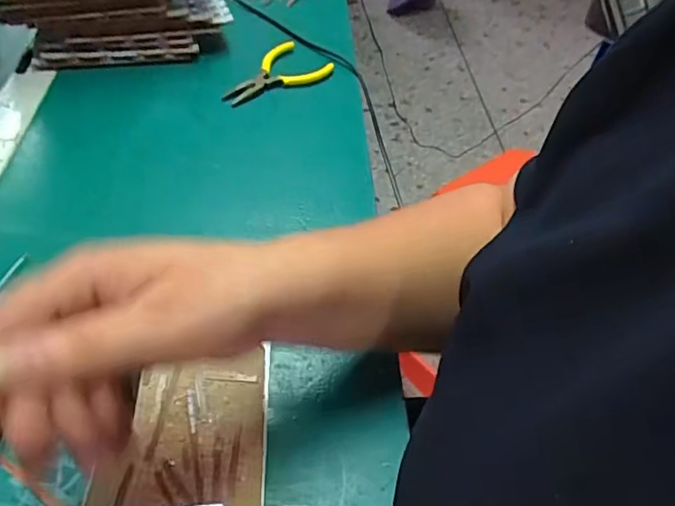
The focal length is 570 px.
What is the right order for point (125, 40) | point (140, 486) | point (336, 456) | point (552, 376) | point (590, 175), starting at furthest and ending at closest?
point (125, 40), point (336, 456), point (140, 486), point (590, 175), point (552, 376)

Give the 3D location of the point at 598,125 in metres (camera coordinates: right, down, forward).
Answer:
(0.101, -0.050, 0.221)

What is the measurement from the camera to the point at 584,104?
227mm

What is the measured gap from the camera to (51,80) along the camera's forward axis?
0.56 m

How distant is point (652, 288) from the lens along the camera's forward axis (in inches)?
6.71

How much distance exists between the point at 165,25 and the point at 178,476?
0.46 meters

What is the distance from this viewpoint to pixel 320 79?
1.973ft

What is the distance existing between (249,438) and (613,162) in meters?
0.23

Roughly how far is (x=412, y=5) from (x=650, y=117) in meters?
2.78

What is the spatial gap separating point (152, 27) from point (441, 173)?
141.3cm

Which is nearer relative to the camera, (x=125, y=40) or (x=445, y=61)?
(x=125, y=40)

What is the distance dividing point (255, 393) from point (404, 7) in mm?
2666

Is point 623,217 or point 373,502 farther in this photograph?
point 373,502

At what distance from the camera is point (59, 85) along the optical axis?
54.8cm

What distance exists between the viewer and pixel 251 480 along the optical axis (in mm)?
303

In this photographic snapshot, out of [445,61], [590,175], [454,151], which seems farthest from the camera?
[445,61]

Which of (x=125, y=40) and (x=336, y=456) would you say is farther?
(x=125, y=40)

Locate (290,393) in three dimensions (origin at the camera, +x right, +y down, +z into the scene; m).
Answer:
(-0.029, 0.086, 0.349)

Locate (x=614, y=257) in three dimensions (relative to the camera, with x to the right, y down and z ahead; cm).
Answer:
(8.9, 0.2, 18.4)

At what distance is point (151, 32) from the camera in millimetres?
579

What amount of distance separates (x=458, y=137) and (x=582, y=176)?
183.0cm

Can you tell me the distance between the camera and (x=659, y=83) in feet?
0.67

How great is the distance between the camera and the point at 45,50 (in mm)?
559
